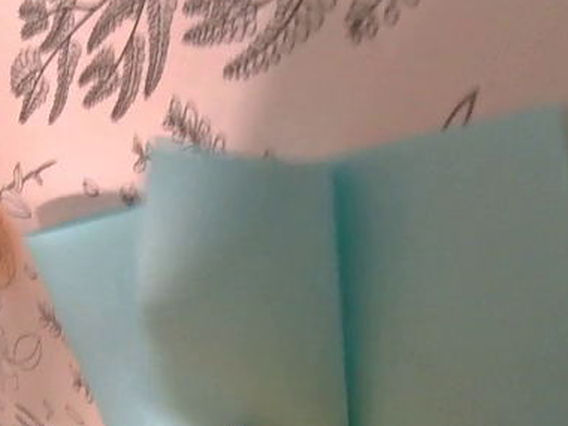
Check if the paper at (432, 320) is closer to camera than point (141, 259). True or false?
True.
